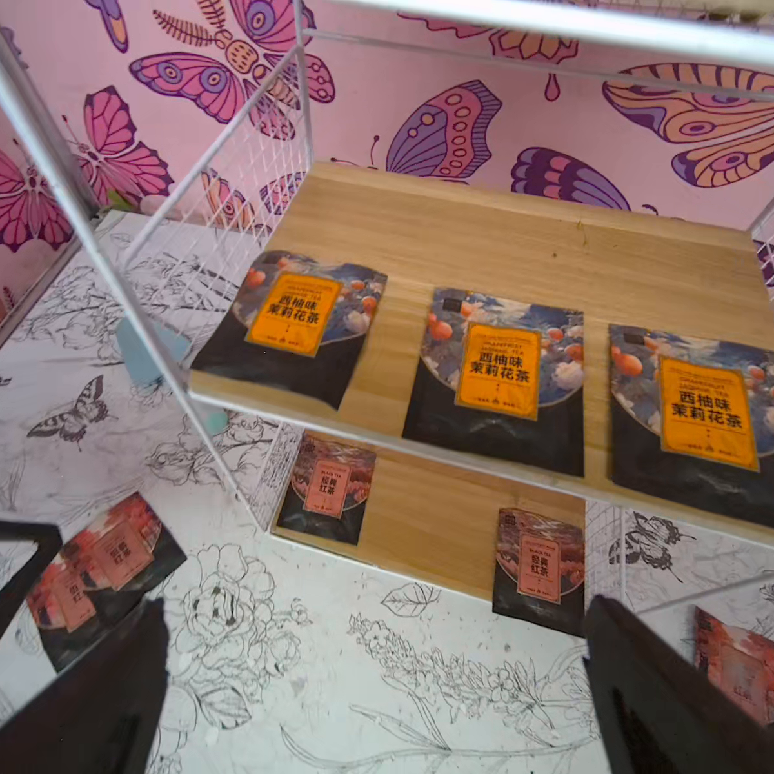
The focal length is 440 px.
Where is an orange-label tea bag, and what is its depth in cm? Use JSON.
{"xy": [291, 320], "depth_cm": 23.3}
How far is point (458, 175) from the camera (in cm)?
54.0
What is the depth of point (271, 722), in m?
0.35
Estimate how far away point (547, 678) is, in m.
0.37
